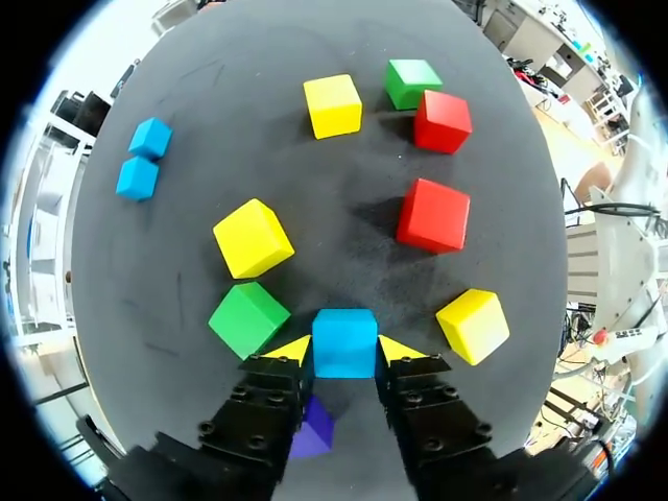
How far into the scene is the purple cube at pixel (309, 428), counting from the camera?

I'd say 93 millimetres.

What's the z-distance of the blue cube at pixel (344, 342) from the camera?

95 millimetres, roughly.

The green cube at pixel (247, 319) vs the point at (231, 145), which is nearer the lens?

That's the green cube at pixel (247, 319).

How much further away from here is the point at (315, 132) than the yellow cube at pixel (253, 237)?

25 millimetres behind.

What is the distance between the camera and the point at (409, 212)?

Depth: 102 millimetres.

